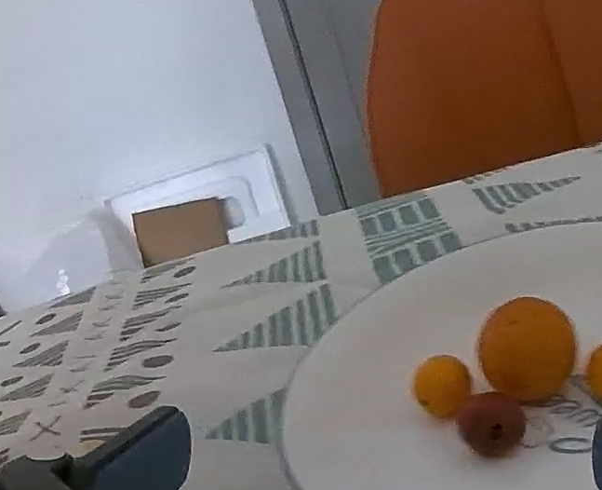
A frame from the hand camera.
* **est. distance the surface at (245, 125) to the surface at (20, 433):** 1.43m.
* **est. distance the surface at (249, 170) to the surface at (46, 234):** 0.62m.
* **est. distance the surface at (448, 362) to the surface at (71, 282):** 1.54m.
